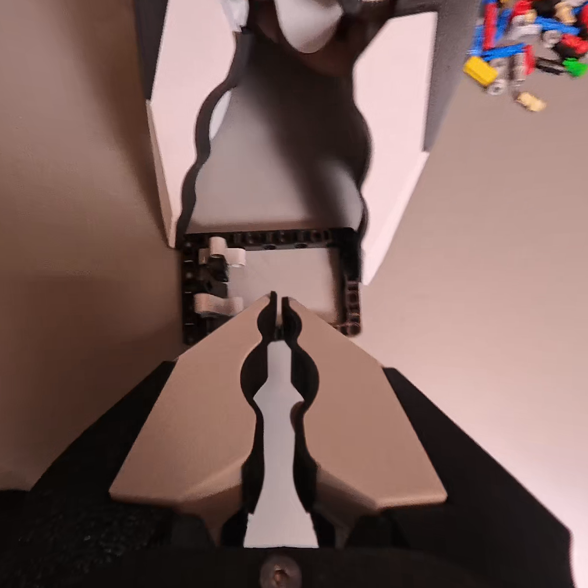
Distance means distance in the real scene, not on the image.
How far from the spot at pixel (47,488) is the spot at pixel (196,474)? A rough figure will do. Use a full sentence.
Going straight from the spot at pixel (196,474) to the spot at pixel (47,488) covers 3 centimetres.
How far does the spot at pixel (362,424) lie from the point of view of this shot? A rough figure will do. Use a full sentence.
In this image, the depth of the spot at pixel (362,424) is roughly 8 centimetres.
From where this photo was taken, how far away is the spot at pixel (518,234)? A rough figure will do. Use a full sentence.
The camera is separated from the spot at pixel (518,234) by 20 centimetres.
The spot at pixel (546,307) closer than 30 centimetres to the lens?
Yep.
What distance is the spot at pixel (196,474) from the camera at? A rough figure will do. Use a full sentence.
The distance from the camera to the spot at pixel (196,474) comes out to 6 centimetres.
Tell me the distance between the camera and the spot at pixel (164,61). A rough figure will do. Use a full sentence.
The distance from the camera to the spot at pixel (164,61) comes out to 14 centimetres.
Could you figure out which of the spot at pixel (47,488) and the spot at pixel (312,185) is farther away? Use a full sentence.
Of the spot at pixel (47,488) and the spot at pixel (312,185), the one sitting further away is the spot at pixel (312,185).
Distance from the spot at pixel (164,61) to the spot at pixel (518,234)? A rough figure will do. Use a full sentence.
The spot at pixel (518,234) and the spot at pixel (164,61) are 18 centimetres apart.
